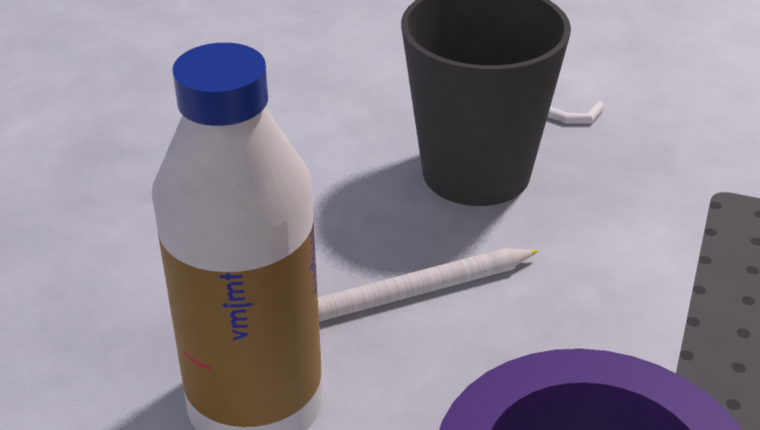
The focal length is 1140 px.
Identify whichever of pixel (x=553, y=288) and the bottle seen at (x=238, y=250) lies farther from the camera. -> Pixel (x=553, y=288)
Identify whichever of pixel (x=239, y=145) and the pen seen at (x=420, y=282) lies farther from the camera. -> The pen seen at (x=420, y=282)
Identify whichever of the cup seen at (x=482, y=104) and pixel (x=245, y=78) lies farther from the camera. -> The cup seen at (x=482, y=104)
Identify whichever of pixel (x=213, y=227) and pixel (x=165, y=53) lies farther from the camera. -> Pixel (x=165, y=53)
Identify whichever of pixel (x=242, y=28) and pixel (x=281, y=330) lies farther from the camera. -> Pixel (x=242, y=28)
The cup seen at (x=482, y=104) is how far from pixel (x=165, y=53)? -> Approximately 9.6 inches
